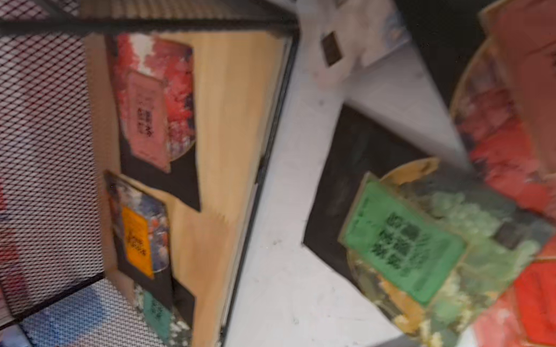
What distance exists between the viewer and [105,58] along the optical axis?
0.818 ft

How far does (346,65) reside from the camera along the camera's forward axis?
0.147m

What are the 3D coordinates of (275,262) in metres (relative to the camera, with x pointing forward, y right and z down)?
(0.224, -0.002, 0.053)

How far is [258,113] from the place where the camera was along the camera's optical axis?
0.576ft

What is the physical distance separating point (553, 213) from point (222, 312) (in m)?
0.217

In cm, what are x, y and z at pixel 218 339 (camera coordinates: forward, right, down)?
(28.4, -4.8, 12.6)

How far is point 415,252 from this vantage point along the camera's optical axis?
0.501ft

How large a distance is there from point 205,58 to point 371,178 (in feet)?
0.324

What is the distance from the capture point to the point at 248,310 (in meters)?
0.258

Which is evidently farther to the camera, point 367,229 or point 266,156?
point 266,156

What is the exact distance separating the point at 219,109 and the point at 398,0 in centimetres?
10.1

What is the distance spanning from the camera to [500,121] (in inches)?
4.53

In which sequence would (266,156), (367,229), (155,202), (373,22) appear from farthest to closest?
(155,202)
(266,156)
(367,229)
(373,22)

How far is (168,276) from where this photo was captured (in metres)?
0.283

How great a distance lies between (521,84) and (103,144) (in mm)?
272

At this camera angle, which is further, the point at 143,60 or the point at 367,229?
the point at 143,60

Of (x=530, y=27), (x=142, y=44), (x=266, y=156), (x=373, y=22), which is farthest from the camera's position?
(x=142, y=44)

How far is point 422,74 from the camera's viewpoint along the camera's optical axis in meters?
0.138

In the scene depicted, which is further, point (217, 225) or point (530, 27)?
point (217, 225)

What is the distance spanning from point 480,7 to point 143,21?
97mm

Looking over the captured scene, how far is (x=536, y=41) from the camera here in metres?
0.100

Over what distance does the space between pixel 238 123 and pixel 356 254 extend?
85mm

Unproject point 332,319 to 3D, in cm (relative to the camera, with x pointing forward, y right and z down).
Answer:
(20.5, 3.2, 8.1)
